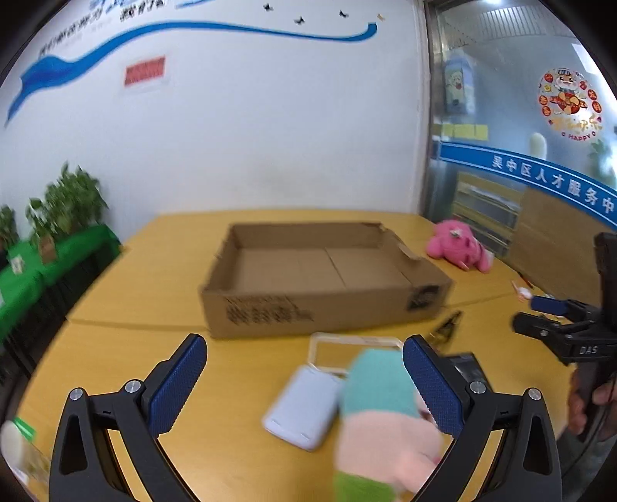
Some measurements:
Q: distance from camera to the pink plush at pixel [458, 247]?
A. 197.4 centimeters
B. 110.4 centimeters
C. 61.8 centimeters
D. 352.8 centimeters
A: C
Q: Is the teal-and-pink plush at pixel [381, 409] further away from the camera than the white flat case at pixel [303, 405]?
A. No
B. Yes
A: A
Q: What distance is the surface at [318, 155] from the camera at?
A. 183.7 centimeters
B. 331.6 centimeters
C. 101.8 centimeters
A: C
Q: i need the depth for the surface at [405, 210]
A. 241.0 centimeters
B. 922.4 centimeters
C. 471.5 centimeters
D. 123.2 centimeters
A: D
